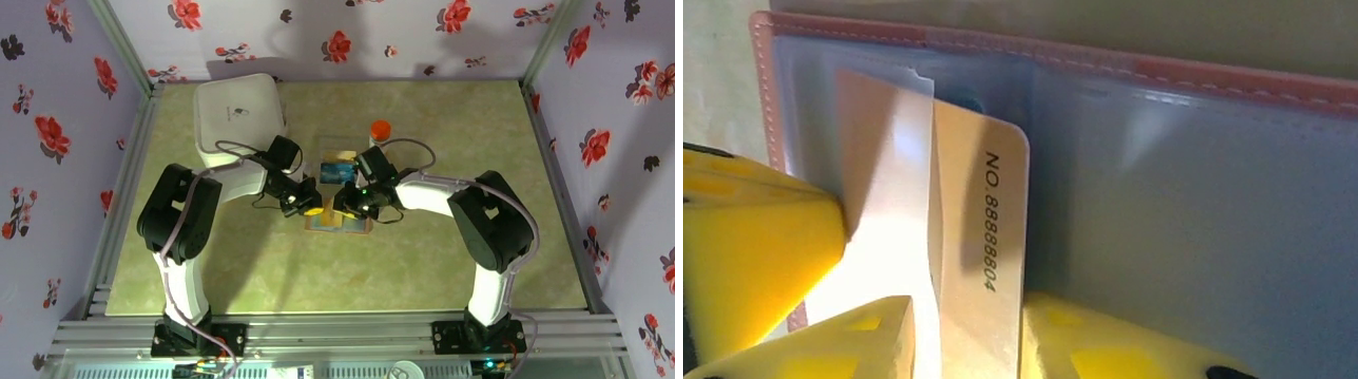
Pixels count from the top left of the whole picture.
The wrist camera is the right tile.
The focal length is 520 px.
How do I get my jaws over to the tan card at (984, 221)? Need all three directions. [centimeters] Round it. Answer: Roughly 0 centimetres to the right, 2 centimetres up and 0 centimetres forward.
